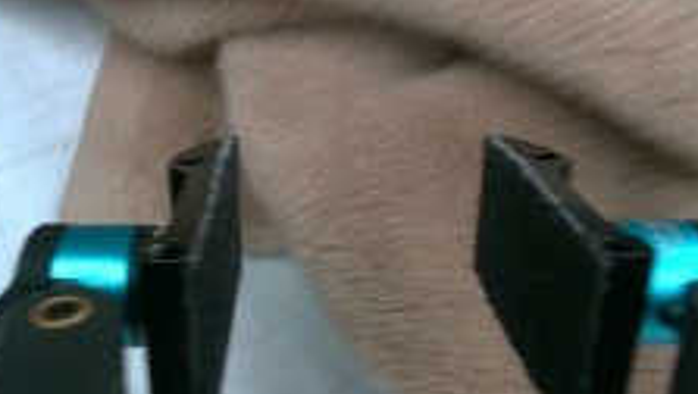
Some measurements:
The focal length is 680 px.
The spot at pixel (280, 164) sits deeper in the scene than the spot at pixel (114, 304), by 11 cm.
From where the picture was taken, the spot at pixel (342, 323) is about 16 cm away.
The range from the camera to the spot at pixel (345, 211) is 17 cm.
The z-distance from the camera to the spot at pixel (302, 323) is 17 cm.
The spot at pixel (480, 14) lies at roughly 17 cm from the camera.
